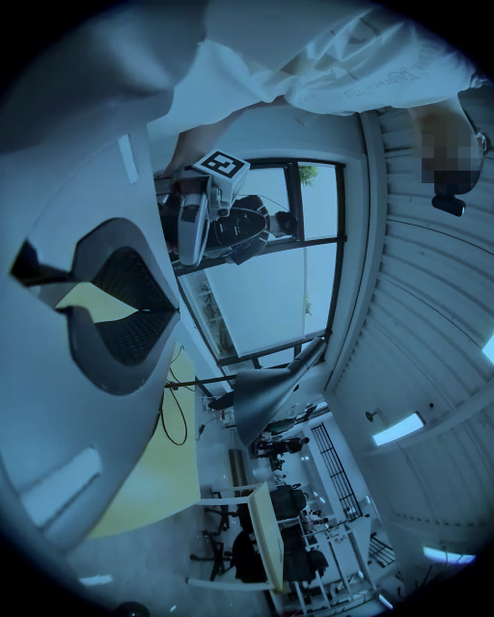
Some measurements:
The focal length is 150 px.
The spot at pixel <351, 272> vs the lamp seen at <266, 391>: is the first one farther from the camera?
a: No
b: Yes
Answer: b
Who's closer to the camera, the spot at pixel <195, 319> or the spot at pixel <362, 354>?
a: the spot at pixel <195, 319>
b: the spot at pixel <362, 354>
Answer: a
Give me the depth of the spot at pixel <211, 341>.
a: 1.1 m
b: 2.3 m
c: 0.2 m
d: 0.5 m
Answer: b
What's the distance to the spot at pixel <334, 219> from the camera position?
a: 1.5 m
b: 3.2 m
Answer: a
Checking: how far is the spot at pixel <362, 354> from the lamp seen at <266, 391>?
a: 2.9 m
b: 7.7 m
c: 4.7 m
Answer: a
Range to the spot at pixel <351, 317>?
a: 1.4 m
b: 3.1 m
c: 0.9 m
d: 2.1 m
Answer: d
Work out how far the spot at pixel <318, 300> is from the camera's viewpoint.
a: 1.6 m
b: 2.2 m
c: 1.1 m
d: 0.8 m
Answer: b
